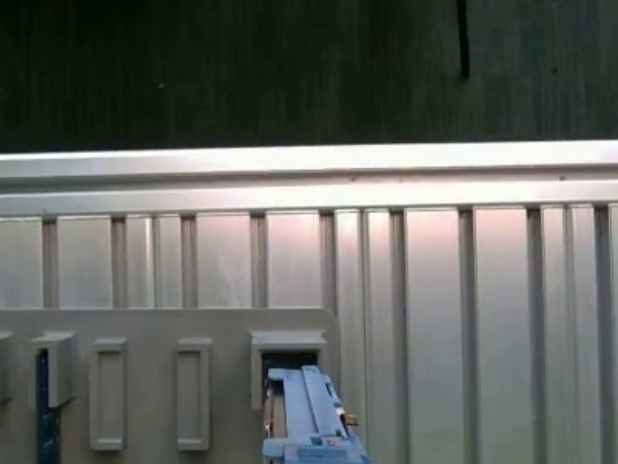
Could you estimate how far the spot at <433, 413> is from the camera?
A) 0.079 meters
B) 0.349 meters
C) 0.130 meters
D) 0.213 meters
B

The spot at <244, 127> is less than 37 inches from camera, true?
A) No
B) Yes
A

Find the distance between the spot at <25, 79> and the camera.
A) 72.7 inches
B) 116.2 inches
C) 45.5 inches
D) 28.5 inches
C

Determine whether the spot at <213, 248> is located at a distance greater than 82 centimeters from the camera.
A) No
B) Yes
A

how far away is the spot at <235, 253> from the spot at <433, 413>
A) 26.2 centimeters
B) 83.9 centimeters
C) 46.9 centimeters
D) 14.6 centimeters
D

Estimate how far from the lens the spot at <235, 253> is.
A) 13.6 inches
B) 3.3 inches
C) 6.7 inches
A

